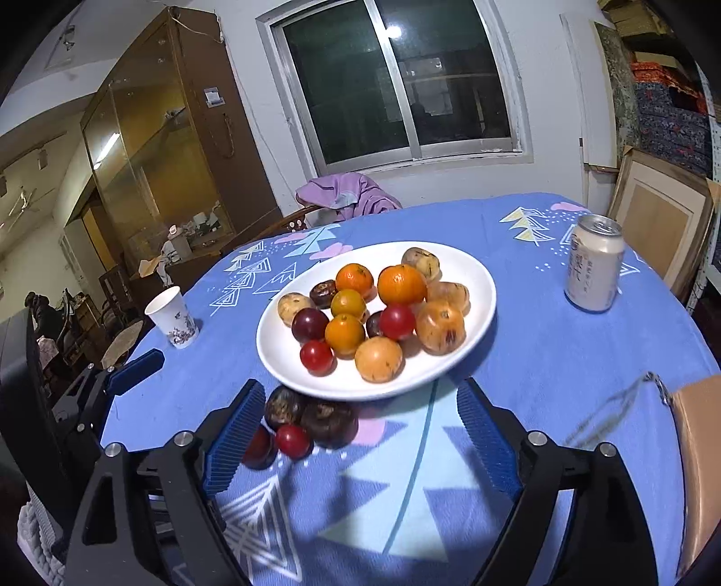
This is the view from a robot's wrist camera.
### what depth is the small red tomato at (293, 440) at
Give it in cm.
Looks like 18.8 cm.

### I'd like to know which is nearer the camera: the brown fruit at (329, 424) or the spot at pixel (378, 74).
It looks like the brown fruit at (329, 424) is nearer.

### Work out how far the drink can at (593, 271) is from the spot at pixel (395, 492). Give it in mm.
It comes to 260 mm.

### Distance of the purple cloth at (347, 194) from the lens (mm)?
1066 mm.

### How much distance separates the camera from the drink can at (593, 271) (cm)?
Estimated at 19.8 cm.

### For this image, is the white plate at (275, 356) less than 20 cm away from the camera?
No.

